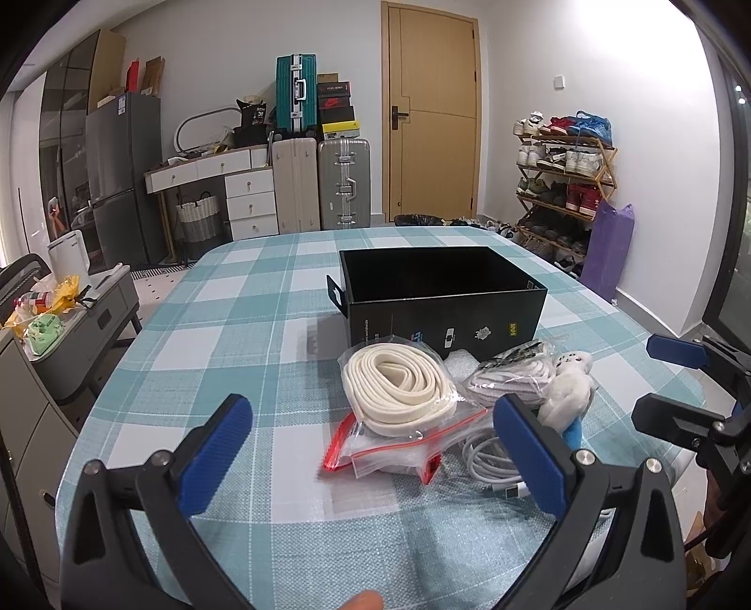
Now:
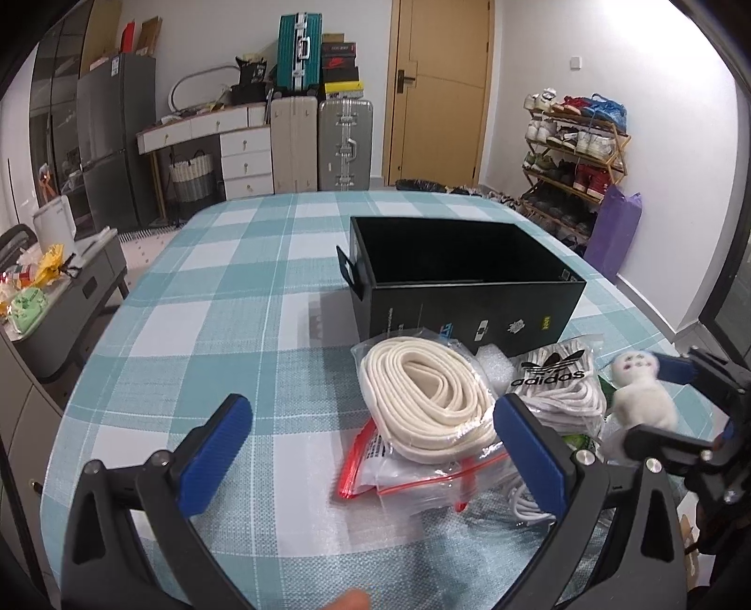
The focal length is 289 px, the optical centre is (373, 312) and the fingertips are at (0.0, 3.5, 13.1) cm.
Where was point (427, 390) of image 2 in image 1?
[395, 381]
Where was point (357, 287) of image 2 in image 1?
[343, 308]
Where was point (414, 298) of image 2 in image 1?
[386, 311]
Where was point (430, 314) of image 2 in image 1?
[401, 323]
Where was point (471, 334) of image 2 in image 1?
[440, 341]
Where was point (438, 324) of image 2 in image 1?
[409, 332]
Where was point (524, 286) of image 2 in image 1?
[486, 296]
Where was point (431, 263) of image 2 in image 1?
[408, 285]
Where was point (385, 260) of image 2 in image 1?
[364, 283]
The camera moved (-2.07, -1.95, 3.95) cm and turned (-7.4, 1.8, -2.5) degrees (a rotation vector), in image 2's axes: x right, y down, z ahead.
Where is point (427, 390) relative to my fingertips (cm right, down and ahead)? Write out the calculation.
In image 1: (395, 381)
Lens distortion: small
With the camera's turn undone = (395, 381) rotated by (7.4, -1.8, 2.5) degrees = (383, 343)
Shift in y = 343 - 390 = -47 px
Pixels from centre = 343 - 312 = 31 px
Depth = (focal length * move down - pixels from centre * move ahead) / shift = (289 * (-1.95) - 31 * 3.95) / (-47) = (-563.55 - 122.45) / (-47) = -686 / (-47) = 14.6 cm
Right of the camera ~ 2.8 cm
Down from the camera ~ 4.1 cm
Offset = (right, down, depth) - fingertips = (2.8, 4.1, 14.6) - (0.0, 3.5, 13.1) = (2.8, 0.6, 1.5) cm
Between the fingers? maybe
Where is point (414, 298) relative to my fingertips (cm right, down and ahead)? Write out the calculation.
In image 1: (386, 311)
Lens distortion: small
With the camera's turn undone = (386, 311) rotated by (7.4, -1.8, 2.5) degrees = (378, 274)
Shift in x = 378 - 414 = -36 px
Pixels from centre = 378 - 373 = 5 px
Depth = (focal length * move right - pixels from centre * move ahead) / shift = (289 * (-2.07) - 5 * 3.95) / (-36) = (-598.23 - 19.75) / (-36) = -617.98 / (-36) = 17.2 cm
Right of the camera = (x - centre x) * depth / focal length = (414 - 373) * 17.2 / 289 = 2.4 cm
Down from the camera = (y - centre y) * depth / focal length = (298 - 312) * 17.2 / 289 = -0.8 cm
Offset = (right, down, depth) - fingertips = (2.4, -0.8, 17.2) - (0.0, 3.5, 13.1) = (2.4, -4.3, 4.1) cm
Between the fingers? no
